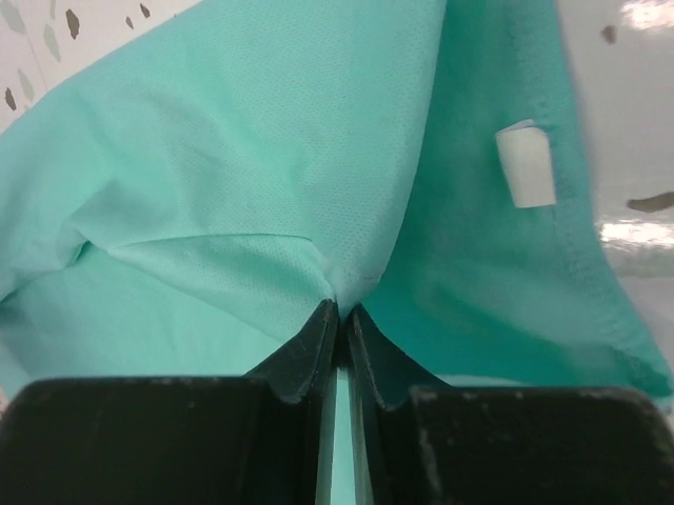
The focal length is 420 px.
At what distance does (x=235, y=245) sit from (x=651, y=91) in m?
0.166

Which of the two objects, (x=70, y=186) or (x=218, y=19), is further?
(x=70, y=186)

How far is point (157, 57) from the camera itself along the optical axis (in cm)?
18.0

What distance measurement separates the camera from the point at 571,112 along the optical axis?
0.130 m

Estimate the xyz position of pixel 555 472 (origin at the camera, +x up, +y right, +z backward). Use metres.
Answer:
(-0.015, 0.015, -0.029)

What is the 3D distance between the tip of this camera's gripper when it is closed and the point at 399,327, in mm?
47

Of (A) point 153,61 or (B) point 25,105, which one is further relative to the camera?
(B) point 25,105

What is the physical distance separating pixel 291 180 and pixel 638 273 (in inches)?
5.23

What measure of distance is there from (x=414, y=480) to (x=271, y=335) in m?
0.184

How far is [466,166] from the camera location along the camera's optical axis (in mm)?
150

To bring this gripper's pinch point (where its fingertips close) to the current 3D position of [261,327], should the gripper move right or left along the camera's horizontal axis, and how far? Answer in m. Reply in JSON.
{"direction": "left", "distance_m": 0.041}

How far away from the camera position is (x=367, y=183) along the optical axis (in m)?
0.150

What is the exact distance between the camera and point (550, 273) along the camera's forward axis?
15.2 centimetres

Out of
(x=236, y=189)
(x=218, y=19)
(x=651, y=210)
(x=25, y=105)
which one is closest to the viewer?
(x=651, y=210)

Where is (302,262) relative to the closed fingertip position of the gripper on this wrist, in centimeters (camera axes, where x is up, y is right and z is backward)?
(1.6, -1.7, -3.3)

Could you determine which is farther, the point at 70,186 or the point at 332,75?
the point at 70,186

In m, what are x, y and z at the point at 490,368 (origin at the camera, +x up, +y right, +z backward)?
(-0.046, 0.061, -0.174)

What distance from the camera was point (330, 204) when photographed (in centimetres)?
15.6

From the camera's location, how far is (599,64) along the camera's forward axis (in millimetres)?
122

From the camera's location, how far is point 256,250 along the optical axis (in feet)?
0.628

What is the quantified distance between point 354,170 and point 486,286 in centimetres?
6.9

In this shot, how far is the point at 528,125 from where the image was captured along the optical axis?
13.6 cm

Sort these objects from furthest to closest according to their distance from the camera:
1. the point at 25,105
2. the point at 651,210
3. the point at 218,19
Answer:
1. the point at 25,105
2. the point at 218,19
3. the point at 651,210

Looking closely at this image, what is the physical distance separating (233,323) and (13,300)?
24.6cm

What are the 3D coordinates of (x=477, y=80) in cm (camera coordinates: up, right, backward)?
(6.0, 4.4, -13.7)

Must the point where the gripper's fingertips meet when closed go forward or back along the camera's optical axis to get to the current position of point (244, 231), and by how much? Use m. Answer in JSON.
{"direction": "forward", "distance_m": 0.041}

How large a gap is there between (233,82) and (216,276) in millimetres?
88
